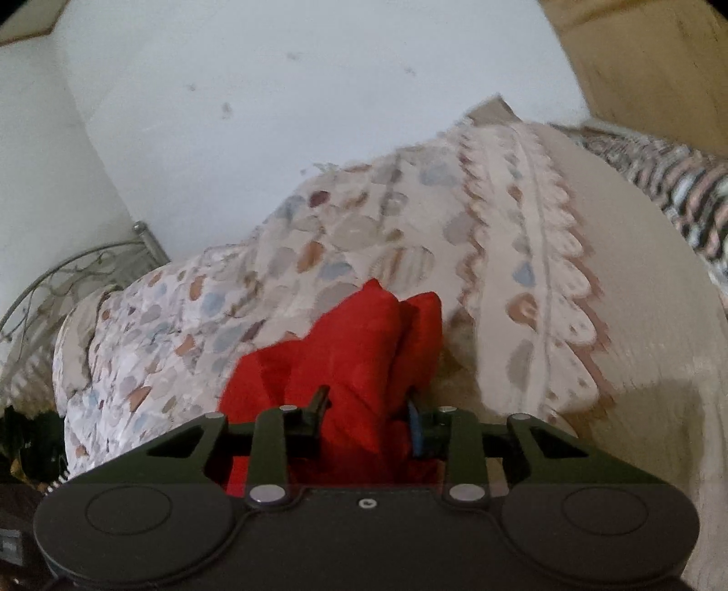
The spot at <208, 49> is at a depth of 1053 millimeters.
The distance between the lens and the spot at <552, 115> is 1008 millimeters.
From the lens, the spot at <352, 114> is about 1187 millimeters away.
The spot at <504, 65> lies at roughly 942 millimeters from the camera.
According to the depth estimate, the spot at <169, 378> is 514 millimeters from the camera.
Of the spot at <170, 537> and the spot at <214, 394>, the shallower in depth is the spot at <170, 537>.
